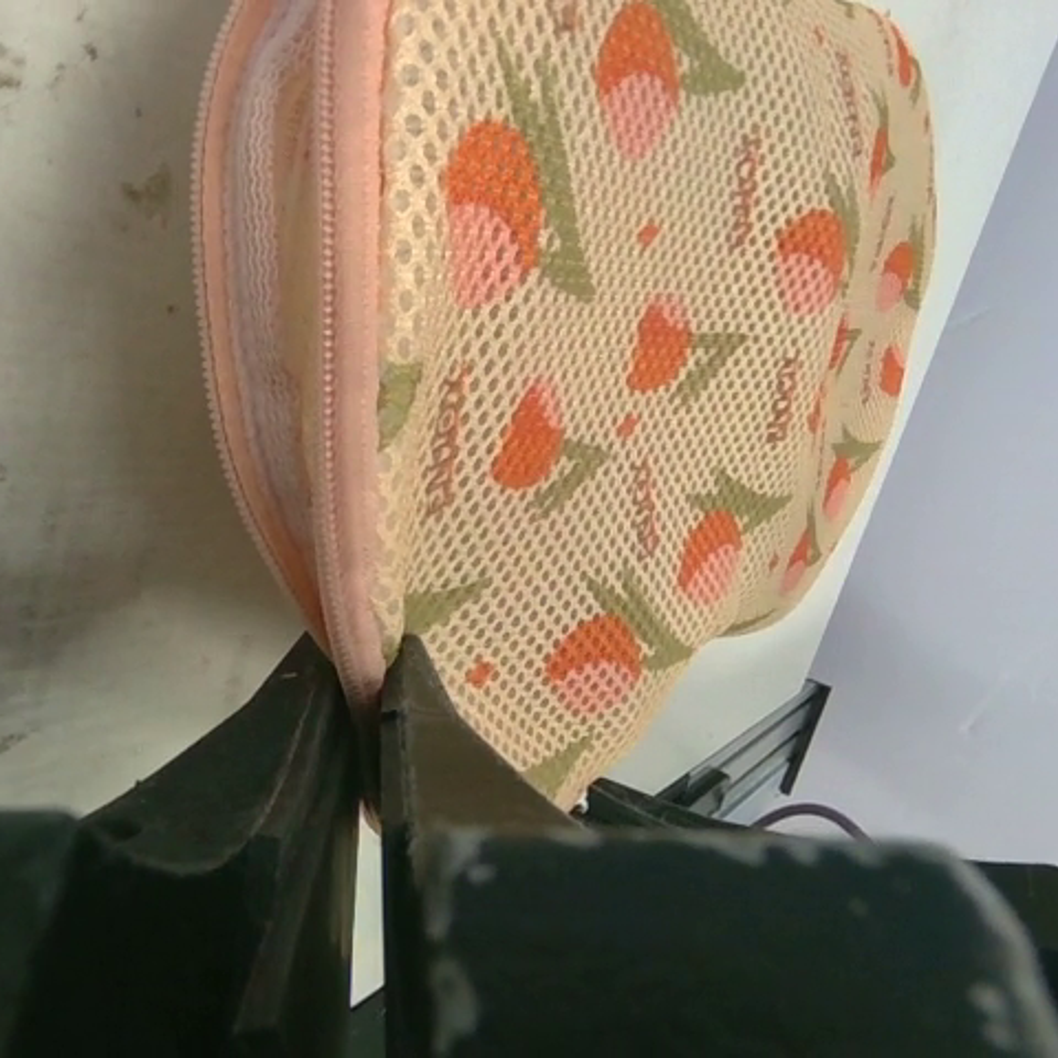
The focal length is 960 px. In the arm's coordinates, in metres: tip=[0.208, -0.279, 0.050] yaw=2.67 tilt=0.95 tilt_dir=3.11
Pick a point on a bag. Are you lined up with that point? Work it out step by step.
Bag: pixel (565, 208)
Where the gripper would land if lowered vertically: (201, 564)
Error right in the picture ≈ 0.047 m
Error up in the picture ≈ 0.059 m
Picture right, in the arm's axes = (cos(yaw), sin(yaw)) = (cos(2.67), sin(2.67)) = (-0.891, 0.454)
Picture up, in the arm's axes = (-sin(yaw), cos(yaw)) = (-0.454, -0.891)
Move = error right * picture right + error up * picture up = 0.047 * (-0.891, 0.454) + 0.059 * (-0.454, -0.891) = (-0.069, -0.031) m
New position = tip + move = (0.208, -0.279) + (-0.069, -0.031) = (0.139, -0.310) m
Length of the move = sqrt((-0.069)^2 + (-0.031)^2) = 0.076 m
Lined up (within 0.02 m)? 0.076 >= 0.02, so no
